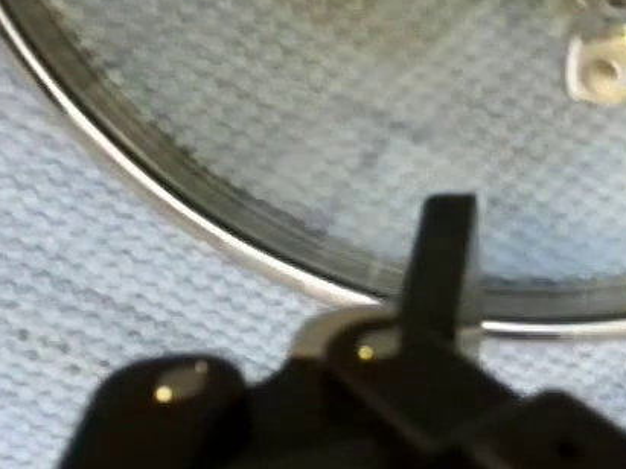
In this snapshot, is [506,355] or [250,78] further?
[506,355]

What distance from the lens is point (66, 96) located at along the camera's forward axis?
24.9cm

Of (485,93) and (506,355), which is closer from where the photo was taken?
(485,93)

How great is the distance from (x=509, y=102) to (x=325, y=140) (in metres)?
0.04

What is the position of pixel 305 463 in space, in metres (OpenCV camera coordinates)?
(0.000, 0.023, 0.118)

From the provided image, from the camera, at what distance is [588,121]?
0.800 feet

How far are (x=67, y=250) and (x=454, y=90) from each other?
93mm

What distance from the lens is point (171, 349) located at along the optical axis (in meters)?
0.28

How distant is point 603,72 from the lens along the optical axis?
8.06 inches

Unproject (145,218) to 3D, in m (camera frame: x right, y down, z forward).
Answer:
(-0.035, -0.004, 0.264)

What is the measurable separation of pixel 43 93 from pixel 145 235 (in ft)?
0.13

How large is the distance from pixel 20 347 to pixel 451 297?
0.562 ft

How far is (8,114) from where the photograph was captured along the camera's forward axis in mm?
254

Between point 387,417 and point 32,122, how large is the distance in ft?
0.54

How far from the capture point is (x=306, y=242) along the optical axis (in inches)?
10.37

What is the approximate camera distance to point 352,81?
24.4cm

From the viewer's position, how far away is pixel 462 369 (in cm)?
11.3

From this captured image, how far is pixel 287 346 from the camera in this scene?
10.86 inches

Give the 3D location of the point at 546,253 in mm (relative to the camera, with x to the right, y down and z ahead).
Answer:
(54, 5, 260)

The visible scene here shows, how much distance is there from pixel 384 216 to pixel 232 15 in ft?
0.18
